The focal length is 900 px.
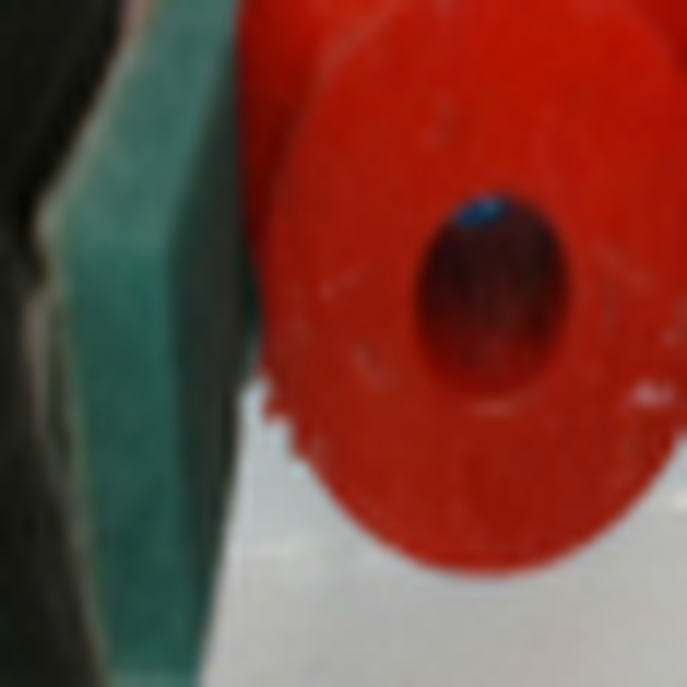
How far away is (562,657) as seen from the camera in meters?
0.367

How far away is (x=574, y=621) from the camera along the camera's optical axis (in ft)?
1.180

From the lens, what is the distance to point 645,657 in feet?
1.201

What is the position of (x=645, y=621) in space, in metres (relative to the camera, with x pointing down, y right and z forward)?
(0.119, 0.126, 0.359)

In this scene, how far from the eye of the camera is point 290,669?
378 mm

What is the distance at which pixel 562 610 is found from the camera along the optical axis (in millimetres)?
358

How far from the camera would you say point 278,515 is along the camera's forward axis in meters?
0.347

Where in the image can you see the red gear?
(467,230)

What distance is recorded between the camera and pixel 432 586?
14.00 inches

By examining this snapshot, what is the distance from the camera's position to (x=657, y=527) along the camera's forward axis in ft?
1.121
